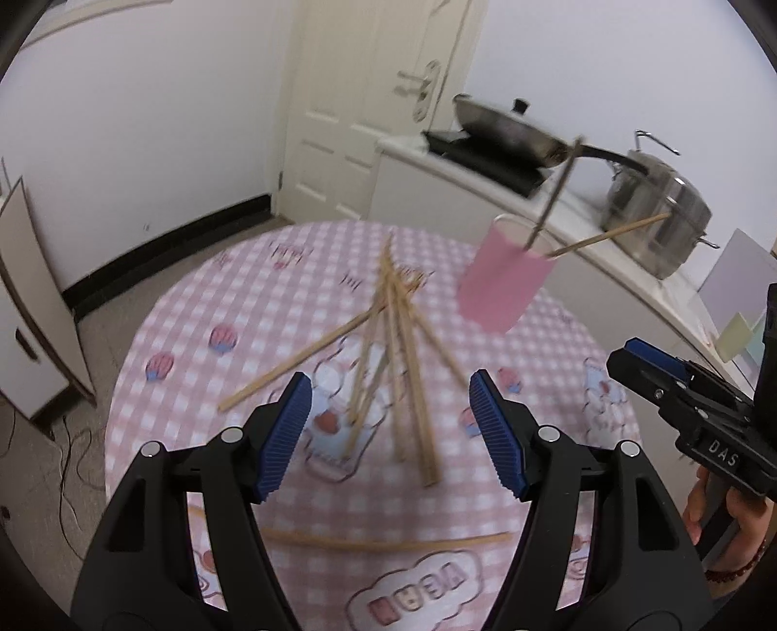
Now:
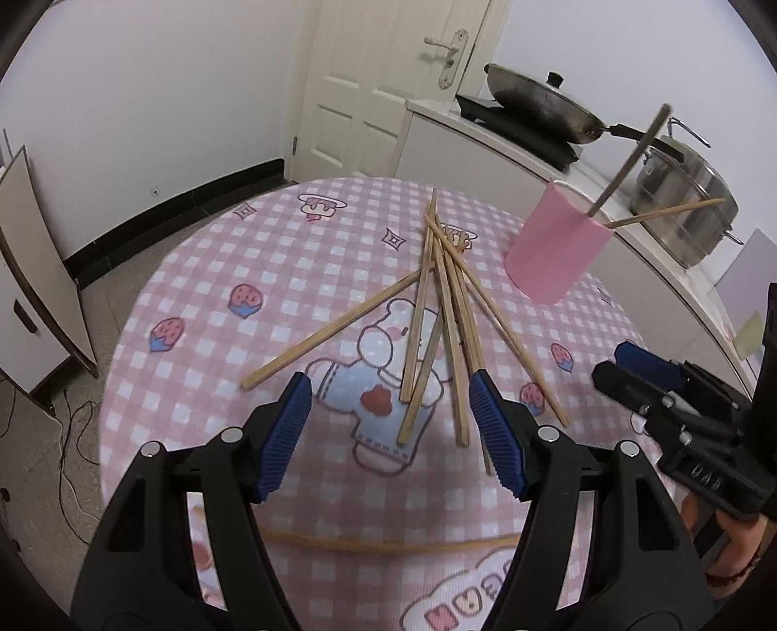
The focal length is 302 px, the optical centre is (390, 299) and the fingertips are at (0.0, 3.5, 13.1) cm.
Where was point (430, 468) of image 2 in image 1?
[371, 478]
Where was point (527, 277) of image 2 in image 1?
[478, 309]
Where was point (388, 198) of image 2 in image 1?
[350, 243]
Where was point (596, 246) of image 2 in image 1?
[538, 277]
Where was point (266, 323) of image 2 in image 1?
[239, 359]
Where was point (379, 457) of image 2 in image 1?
[326, 468]
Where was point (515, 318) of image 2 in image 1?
[462, 347]
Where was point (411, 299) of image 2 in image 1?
[361, 335]
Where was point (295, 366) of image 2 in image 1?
[261, 391]
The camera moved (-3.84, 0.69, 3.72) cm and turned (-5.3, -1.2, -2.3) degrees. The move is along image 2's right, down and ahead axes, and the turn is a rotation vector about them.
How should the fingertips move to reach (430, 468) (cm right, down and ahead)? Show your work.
In image 1: (371, 478)
Lens distortion: too large to triangulate
Estimated depth ≈ 15.9 cm
Right of the camera ≈ 2.3 cm
Down from the camera ≈ 10.1 cm
Offset = (right, down, depth) − fingertips = (2.3, 10.1, 15.9) − (0.0, 3.5, 13.1) = (2.3, 6.6, 2.8) cm
Between the fingers? no
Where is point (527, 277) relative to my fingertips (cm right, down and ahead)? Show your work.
In image 1: (478, 309)
Lens distortion: too large to triangulate
Estimated depth ≈ 28.4 cm
Right of the camera ≈ 13.9 cm
Down from the camera ≈ -2.2 cm
Offset = (right, down, depth) − fingertips = (13.9, -2.2, 28.4) − (0.0, 3.5, 13.1) = (13.9, -5.7, 15.3) cm
Between the fingers? no
